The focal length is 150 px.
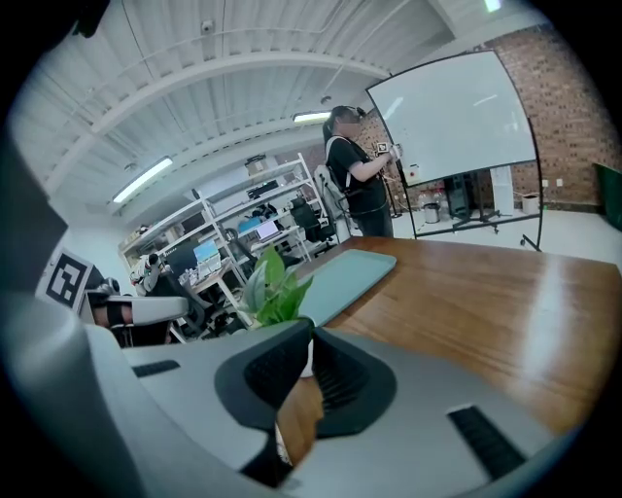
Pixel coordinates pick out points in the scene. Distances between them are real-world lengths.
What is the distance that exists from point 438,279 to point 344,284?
25.2 centimetres

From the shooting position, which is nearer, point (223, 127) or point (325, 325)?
point (325, 325)

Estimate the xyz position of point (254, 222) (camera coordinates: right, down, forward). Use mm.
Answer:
(-1011, -453, 2493)

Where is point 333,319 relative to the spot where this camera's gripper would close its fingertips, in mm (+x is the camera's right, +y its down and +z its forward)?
(60, 114, 212)

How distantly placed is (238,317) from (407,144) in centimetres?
236.7

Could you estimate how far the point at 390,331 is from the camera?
0.751 feet

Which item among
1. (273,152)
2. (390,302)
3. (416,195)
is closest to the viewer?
(390,302)

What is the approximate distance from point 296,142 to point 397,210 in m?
2.964

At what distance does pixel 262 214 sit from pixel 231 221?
63.2 centimetres

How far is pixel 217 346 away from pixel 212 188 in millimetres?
3980

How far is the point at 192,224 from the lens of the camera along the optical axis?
8.070 feet

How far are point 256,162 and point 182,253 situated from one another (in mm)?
1944

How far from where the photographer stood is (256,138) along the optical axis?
2.736 metres

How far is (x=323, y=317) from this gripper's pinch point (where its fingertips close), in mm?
268

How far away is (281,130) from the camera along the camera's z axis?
2.861 m

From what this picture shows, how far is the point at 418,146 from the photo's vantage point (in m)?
0.831

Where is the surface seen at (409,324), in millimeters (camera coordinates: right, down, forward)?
(180, 140, 221)

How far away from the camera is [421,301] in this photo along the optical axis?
0.822 feet

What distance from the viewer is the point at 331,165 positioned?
87.0 centimetres

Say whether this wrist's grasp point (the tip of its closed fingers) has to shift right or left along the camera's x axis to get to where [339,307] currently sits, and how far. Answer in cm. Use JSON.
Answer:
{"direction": "right", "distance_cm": 7.5}

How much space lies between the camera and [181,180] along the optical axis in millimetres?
2327

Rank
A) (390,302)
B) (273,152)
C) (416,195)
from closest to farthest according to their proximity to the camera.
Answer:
(390,302)
(416,195)
(273,152)

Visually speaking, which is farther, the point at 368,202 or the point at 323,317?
the point at 368,202

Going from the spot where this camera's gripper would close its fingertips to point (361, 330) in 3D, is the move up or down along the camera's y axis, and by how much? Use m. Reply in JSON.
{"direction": "down", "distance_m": 0.111}

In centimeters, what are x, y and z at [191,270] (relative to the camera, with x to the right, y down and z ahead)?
(-177.2, 34.6, 182.3)

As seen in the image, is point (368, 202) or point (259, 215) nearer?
point (368, 202)

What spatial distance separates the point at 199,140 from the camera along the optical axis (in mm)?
1987
